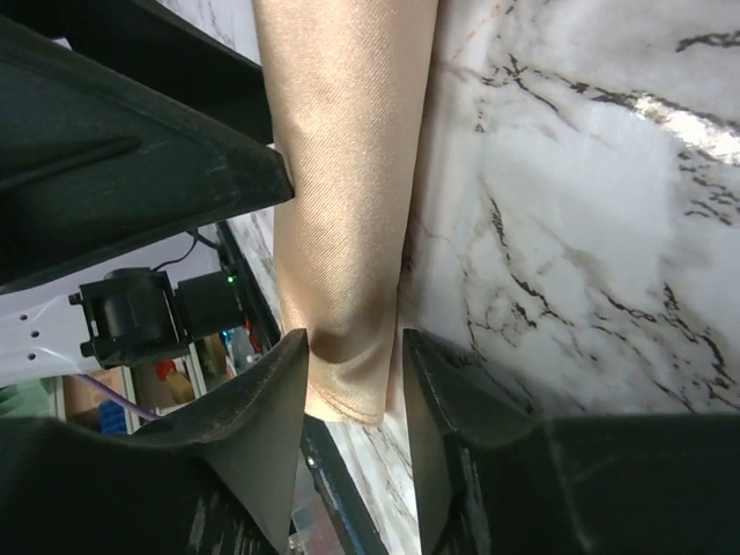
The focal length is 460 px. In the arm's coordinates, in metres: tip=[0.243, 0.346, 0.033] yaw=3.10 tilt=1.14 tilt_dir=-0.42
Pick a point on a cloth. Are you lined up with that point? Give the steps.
Cloth: pixel (345, 63)
Going straight down, the gripper lands at: (354, 339)
Offset right in the image ≈ 0.019 m
Offset up in the image ≈ 0.084 m
Image right, in the arm's axes = (cos(yaw), sin(yaw)) = (cos(3.10), sin(3.10)) = (-0.999, 0.042)
Image up, in the arm's axes = (-sin(yaw), cos(yaw)) = (-0.042, -0.999)
Move = offset right · image right + offset up · image up = 0.019 · (-0.999, 0.042) + 0.084 · (-0.042, -0.999) = (-0.023, -0.083) m
Target = tip + move = (0.243, 0.346) + (-0.023, -0.083) = (0.220, 0.263) m
Distance to move = √((-0.023)² + (-0.083)²) = 0.086 m
Lined up (within 0.02 m)? 0.086 ≥ 0.02, so no
